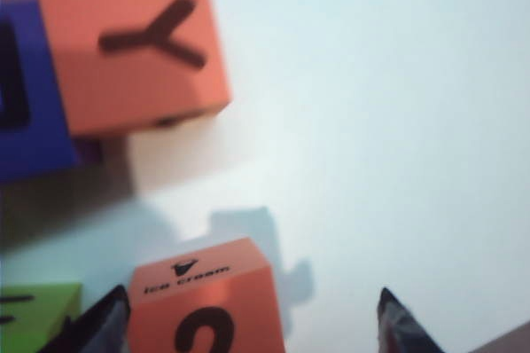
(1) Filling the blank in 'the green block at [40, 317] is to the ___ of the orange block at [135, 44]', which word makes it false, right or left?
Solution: right
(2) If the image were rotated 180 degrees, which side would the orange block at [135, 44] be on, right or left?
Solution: right
